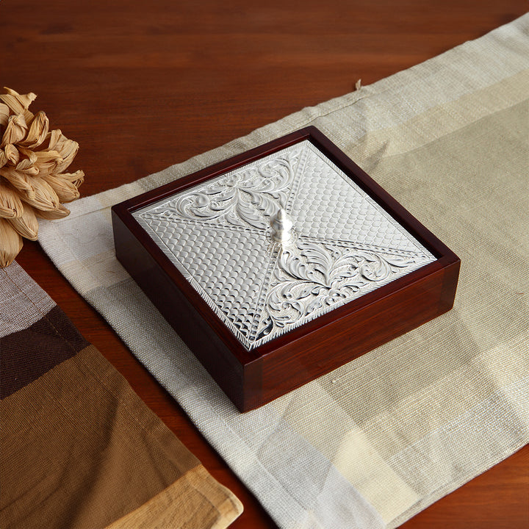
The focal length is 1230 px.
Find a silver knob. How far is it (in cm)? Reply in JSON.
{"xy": [281, 227], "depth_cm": 96.8}
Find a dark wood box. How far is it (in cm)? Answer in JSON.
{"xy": [309, 336], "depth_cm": 91.5}
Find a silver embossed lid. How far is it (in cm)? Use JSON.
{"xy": [281, 242], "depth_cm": 97.2}
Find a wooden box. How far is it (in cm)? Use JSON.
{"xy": [283, 265], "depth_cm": 96.0}
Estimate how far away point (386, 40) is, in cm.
127.6
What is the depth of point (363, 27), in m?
1.29
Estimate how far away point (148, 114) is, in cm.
118.3
